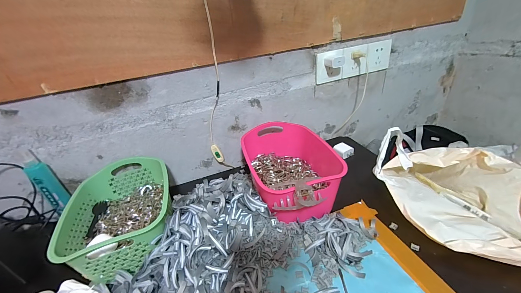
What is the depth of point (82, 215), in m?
0.462
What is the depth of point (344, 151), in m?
0.694
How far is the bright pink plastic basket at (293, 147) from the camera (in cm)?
55.7
